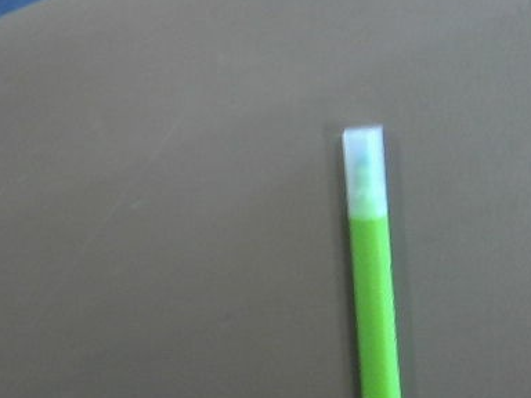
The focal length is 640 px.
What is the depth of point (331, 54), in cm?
25.5
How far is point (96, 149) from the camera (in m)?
0.259
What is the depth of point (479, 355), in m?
0.267
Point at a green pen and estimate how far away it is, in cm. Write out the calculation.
Location: (374, 283)
Opposite edges: (353, 286), (391, 283)
Apparent size = √((391 - 353)² + (286 - 283)²) = 38 px
Actual size ≈ 1.6 cm
Distance from the camera = focal length × actual size / apparent size = 640 × 1.6 / 38 = 26.9 cm
